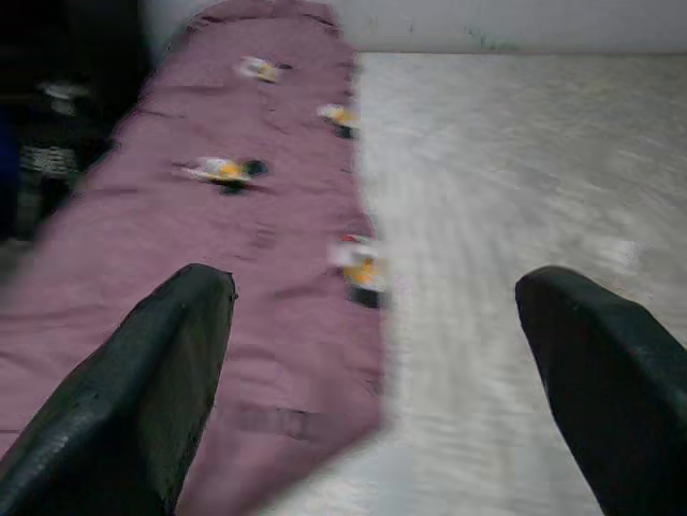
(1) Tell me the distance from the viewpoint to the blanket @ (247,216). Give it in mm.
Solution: approximately 678 millimetres
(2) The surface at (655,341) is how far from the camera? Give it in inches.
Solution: approximately 2.6 inches
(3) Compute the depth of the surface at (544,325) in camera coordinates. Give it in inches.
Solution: approximately 3.7 inches
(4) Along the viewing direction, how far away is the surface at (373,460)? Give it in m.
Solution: approximately 0.422 metres
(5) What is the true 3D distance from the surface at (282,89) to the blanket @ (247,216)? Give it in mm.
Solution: approximately 471 millimetres
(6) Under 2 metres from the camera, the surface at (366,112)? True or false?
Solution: true
